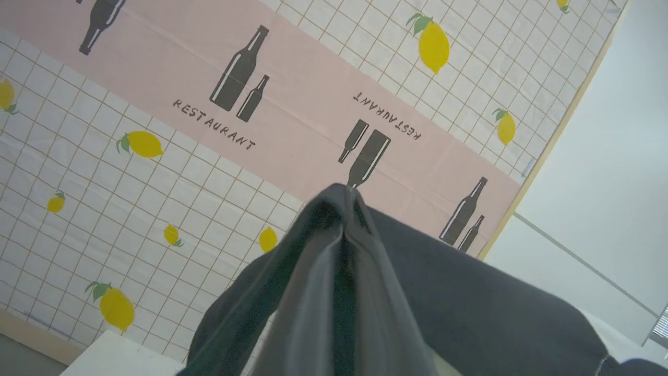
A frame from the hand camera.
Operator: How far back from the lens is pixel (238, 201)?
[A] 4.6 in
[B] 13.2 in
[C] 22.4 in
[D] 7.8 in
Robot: C
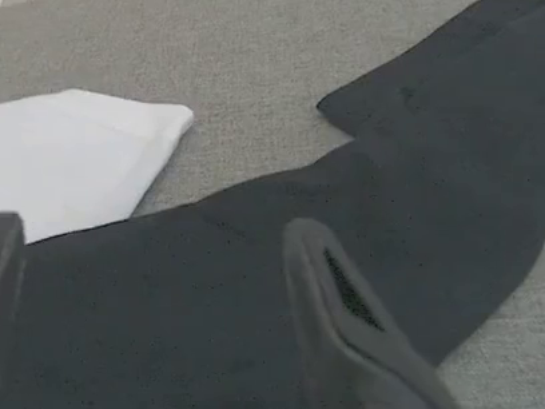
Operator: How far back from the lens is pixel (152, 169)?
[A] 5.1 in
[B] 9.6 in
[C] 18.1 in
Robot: B
